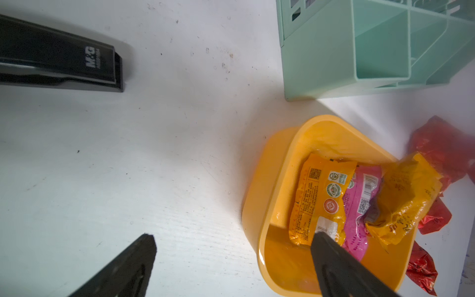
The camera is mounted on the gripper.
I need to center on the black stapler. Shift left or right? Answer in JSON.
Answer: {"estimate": "left"}
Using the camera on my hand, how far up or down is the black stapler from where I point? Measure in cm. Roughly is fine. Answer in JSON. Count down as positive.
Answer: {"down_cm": -9}
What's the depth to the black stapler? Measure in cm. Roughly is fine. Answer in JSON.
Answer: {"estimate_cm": 11}
